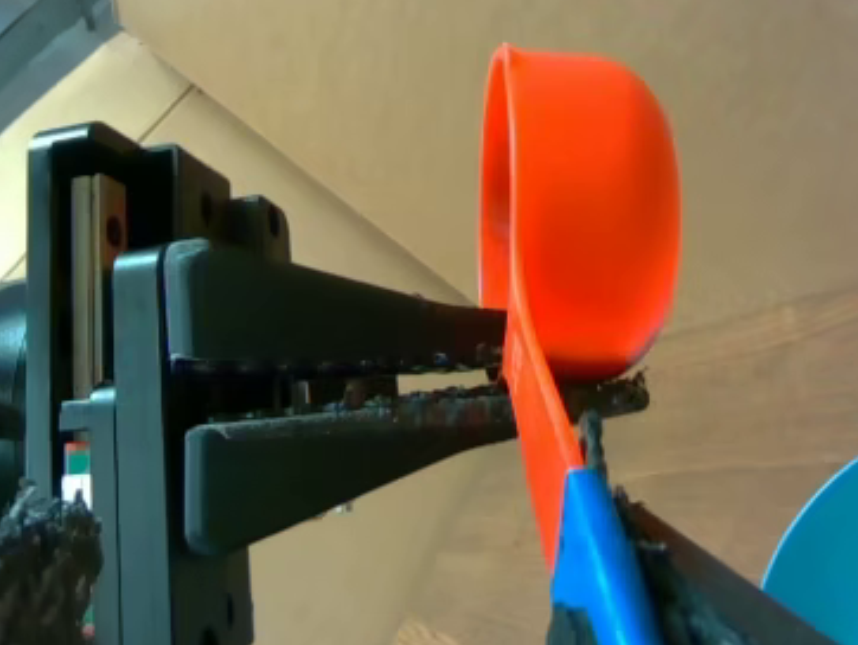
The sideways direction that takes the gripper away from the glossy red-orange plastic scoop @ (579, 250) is left.
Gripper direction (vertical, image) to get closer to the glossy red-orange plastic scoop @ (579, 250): up.
